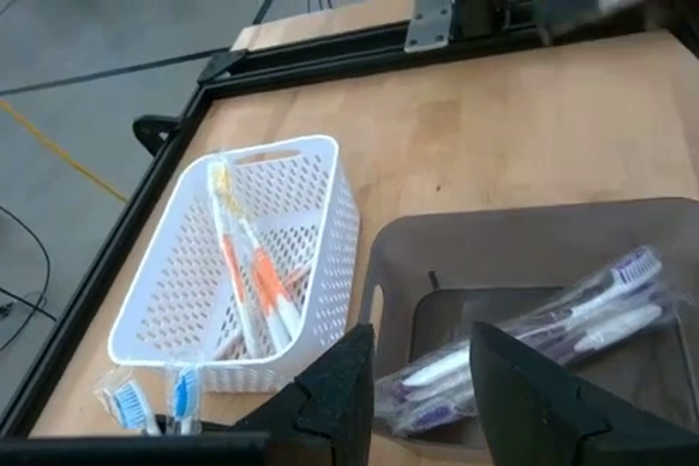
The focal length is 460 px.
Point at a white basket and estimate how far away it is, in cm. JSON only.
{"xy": [175, 283], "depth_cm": 37.8}
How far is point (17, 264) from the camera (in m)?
2.009
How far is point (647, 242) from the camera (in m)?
0.268
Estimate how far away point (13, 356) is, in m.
1.689
